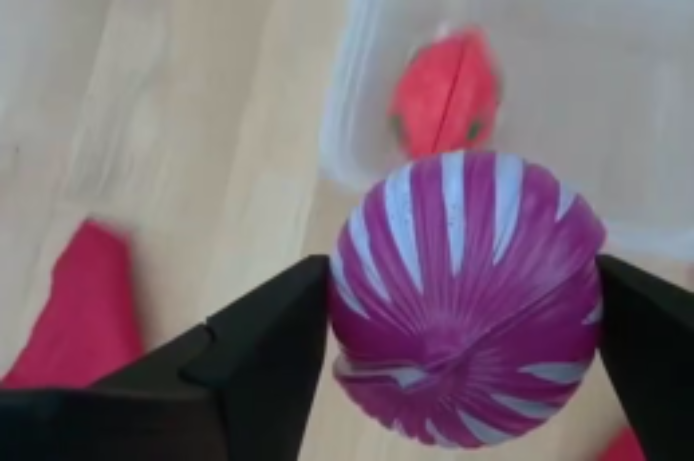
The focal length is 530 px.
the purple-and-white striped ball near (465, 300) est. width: 5 cm
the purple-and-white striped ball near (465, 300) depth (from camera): 9 cm
